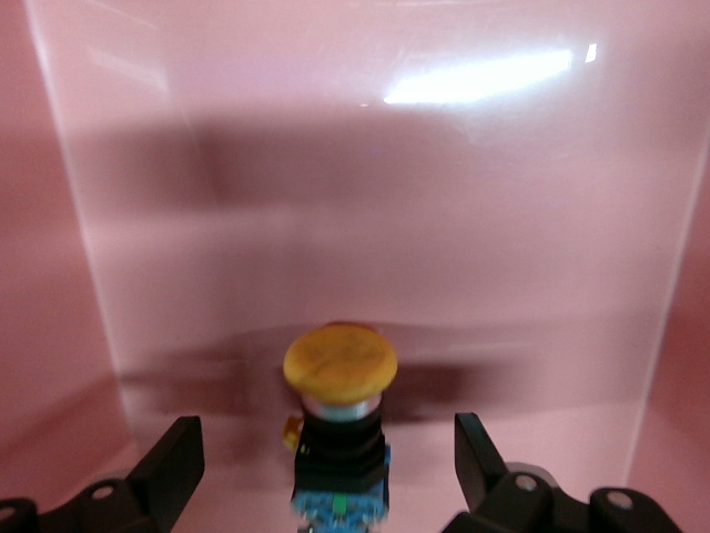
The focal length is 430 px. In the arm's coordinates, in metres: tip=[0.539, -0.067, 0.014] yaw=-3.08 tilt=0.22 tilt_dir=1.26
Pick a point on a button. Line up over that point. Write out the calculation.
Button: at (340, 360)
Spot straight below the gripper: (329, 424)
Gap right in the picture ≈ 0.005 m
Gap up in the picture ≈ 0.025 m
Picture right, in the arm's axes = (cos(yaw), sin(yaw)) = (cos(-3.08), sin(-3.08)) = (-0.998, -0.062)
Picture up, in the arm's axes = (-sin(yaw), cos(yaw)) = (0.062, -0.998)
Move = gap right × picture right + gap up × picture up = 0.005 × (-0.998, -0.062) + 0.025 × (0.062, -0.998) = (-0.003, -0.025) m
Target = tip + move = (0.539, -0.067) + (-0.003, -0.025) = (0.536, -0.092) m
Distance to move = √((-0.003)² + (-0.025)²) = 0.025 m
Lined up to begin with (within 0.02 m)? 0.025 ≥ 0.02, so no
